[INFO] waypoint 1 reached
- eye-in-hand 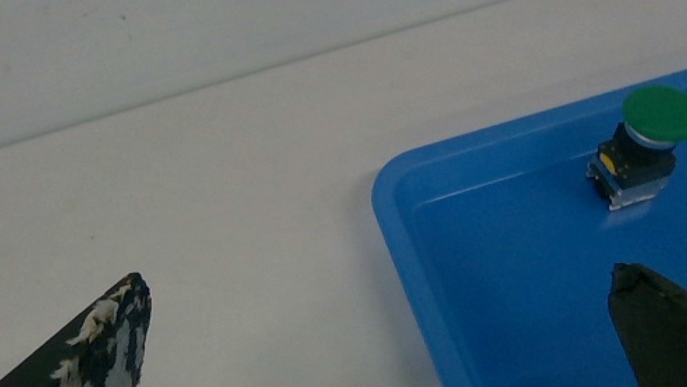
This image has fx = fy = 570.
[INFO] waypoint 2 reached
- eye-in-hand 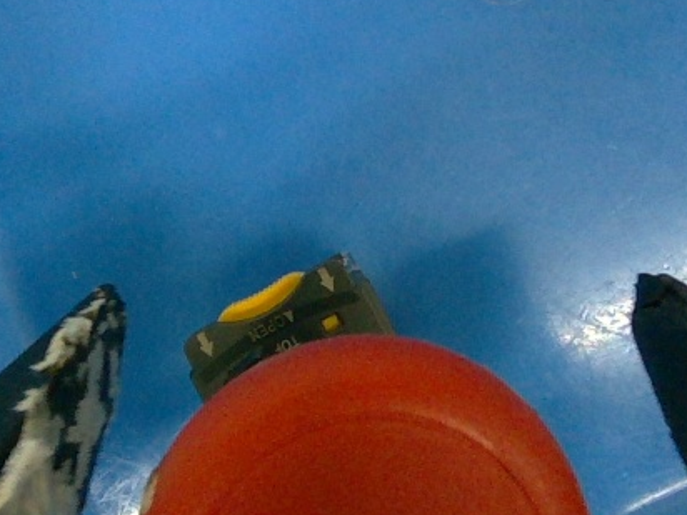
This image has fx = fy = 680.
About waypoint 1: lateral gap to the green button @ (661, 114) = Right by 16 centimetres
